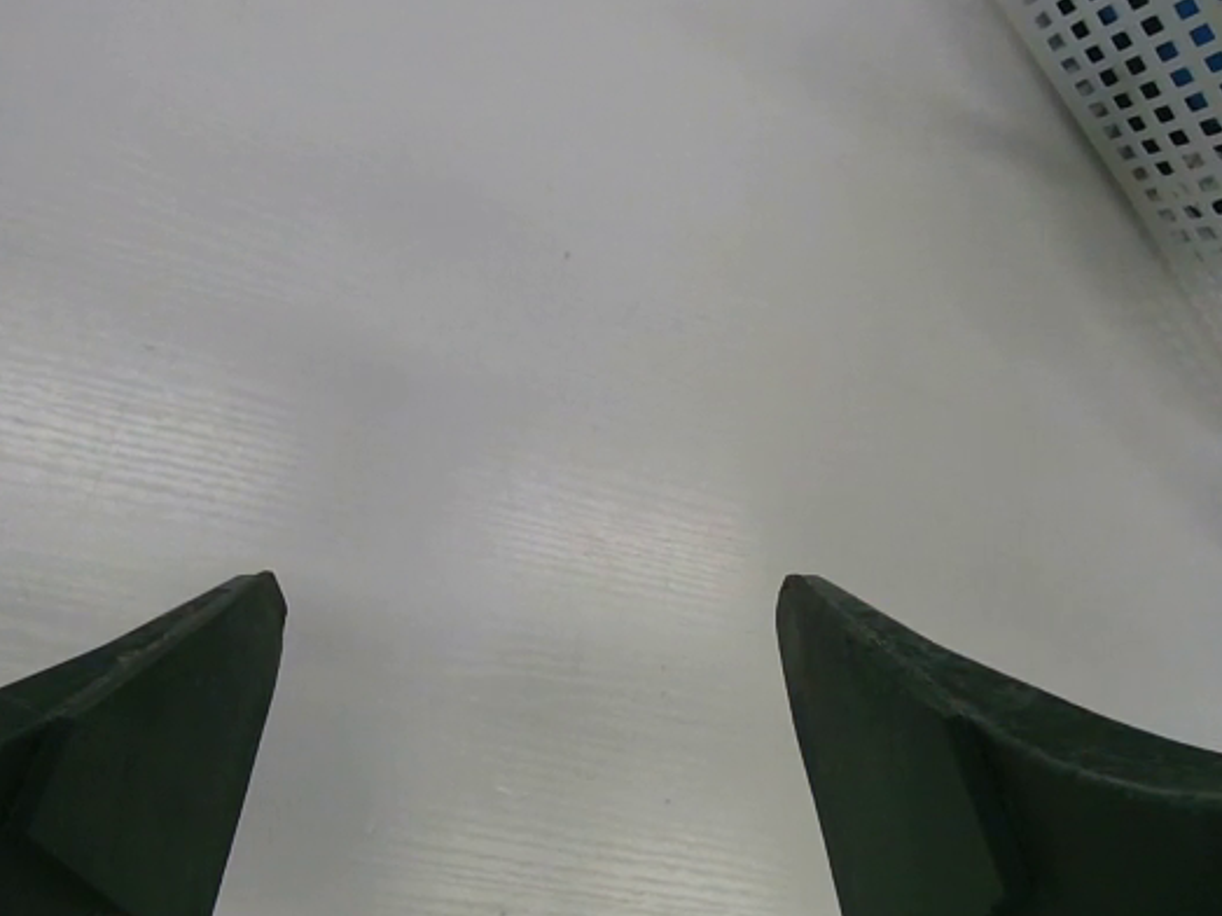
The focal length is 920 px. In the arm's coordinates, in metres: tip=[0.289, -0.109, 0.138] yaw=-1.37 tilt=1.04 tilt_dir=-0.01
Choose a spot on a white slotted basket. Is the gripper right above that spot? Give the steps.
White slotted basket: pixel (1162, 24)
Where the gripper would land: (395, 596)
Gap right in the picture ≈ 0.245 m
Gap up in the picture ≈ 0.191 m
Picture right, in the arm's axes = (cos(yaw), sin(yaw)) = (cos(-1.37), sin(-1.37)) = (0.199, -0.980)
Picture up, in the arm's axes = (-sin(yaw), cos(yaw)) = (0.980, 0.199)
Move = gap right × picture right + gap up × picture up = 0.245 × (0.199, -0.980) + 0.191 × (0.980, 0.199) = (0.236, -0.202) m
Target = tip + move = (0.289, -0.109) + (0.236, -0.202) = (0.525, -0.311) m
Length of the move = √(0.236² + (-0.202)²) = 0.311 m
Lined up (within 0.02 m)? 0.311 ≥ 0.02, so no
